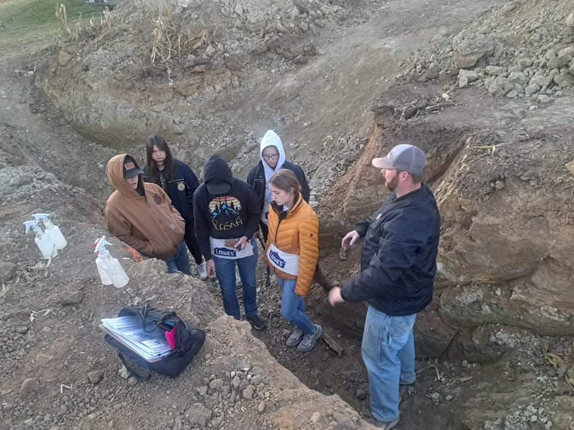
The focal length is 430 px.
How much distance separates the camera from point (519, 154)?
387cm

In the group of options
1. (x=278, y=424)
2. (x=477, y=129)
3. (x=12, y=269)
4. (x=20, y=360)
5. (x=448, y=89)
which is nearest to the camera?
(x=278, y=424)

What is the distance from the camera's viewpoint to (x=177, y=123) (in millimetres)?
9211

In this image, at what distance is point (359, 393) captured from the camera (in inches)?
171

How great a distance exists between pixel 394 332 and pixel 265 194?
6.51 feet

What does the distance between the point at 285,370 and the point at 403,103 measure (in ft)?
11.7

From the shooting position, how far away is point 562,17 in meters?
5.18

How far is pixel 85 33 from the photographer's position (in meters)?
10.5

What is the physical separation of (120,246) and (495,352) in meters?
3.68

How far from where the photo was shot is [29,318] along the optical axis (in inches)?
127

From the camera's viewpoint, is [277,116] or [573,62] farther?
[277,116]

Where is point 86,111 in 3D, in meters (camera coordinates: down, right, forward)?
(-2.33, -4.49, 9.70)

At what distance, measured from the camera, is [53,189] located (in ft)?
17.2

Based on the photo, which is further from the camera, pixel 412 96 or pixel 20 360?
pixel 412 96

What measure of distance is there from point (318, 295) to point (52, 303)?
2972 mm

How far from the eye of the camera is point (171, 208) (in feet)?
14.8

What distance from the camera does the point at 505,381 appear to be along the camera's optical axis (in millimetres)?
3879

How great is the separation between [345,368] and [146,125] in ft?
22.7

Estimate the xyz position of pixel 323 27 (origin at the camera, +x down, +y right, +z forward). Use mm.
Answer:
(-4362, 842, 10055)

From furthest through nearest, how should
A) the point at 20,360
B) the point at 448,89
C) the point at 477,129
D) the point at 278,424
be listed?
the point at 448,89 → the point at 477,129 → the point at 20,360 → the point at 278,424

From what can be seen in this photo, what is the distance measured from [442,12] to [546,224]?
6970mm

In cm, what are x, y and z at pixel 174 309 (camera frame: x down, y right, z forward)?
(71, -84, 322)

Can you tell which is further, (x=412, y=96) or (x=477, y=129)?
(x=412, y=96)
